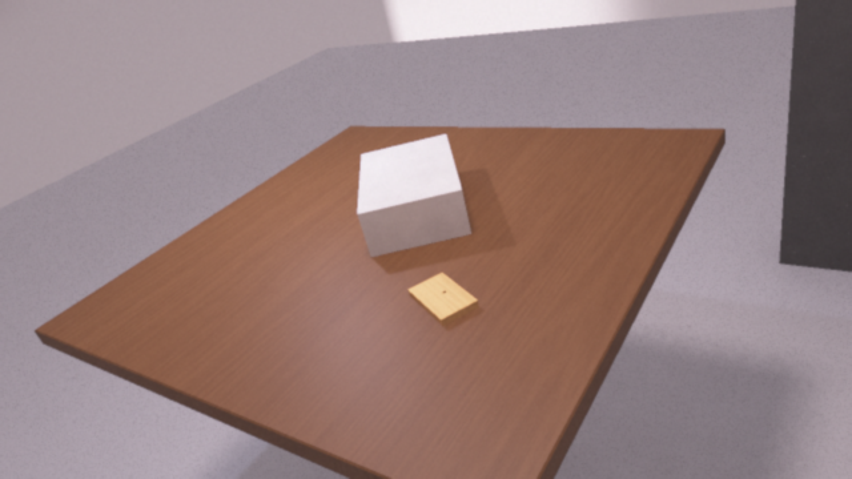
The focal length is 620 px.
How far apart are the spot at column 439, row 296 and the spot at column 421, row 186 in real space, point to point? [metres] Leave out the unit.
0.202
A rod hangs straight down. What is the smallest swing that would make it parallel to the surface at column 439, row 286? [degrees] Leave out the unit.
90
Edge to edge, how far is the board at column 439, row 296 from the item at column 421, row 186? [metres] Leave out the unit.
0.100
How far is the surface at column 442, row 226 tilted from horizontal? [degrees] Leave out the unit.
90
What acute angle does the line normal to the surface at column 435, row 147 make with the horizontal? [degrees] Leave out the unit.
90
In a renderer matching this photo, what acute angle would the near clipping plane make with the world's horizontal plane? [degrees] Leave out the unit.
61
